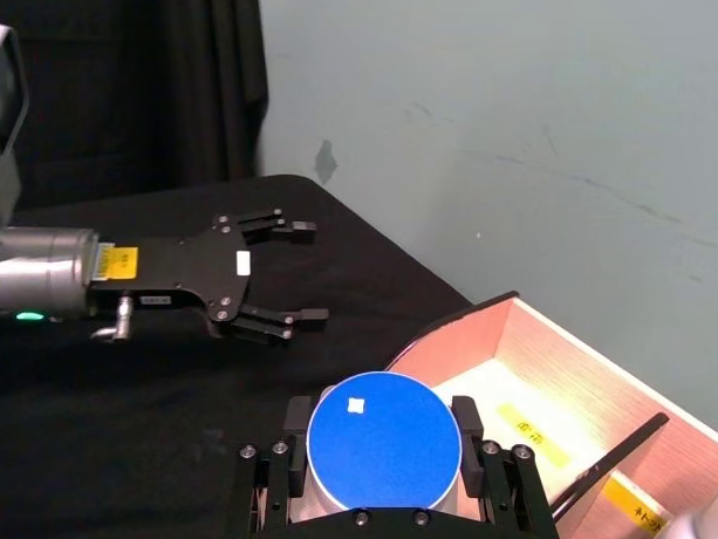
[request] Estimate how far from the lens the jar is.
[reply] 13.8 cm.
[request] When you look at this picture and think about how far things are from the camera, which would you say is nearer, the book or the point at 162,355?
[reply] No book visible.
[request] camera to the point at 135,410 longer than camera to the point at 594,479? (Y/N)
[reply] Y.
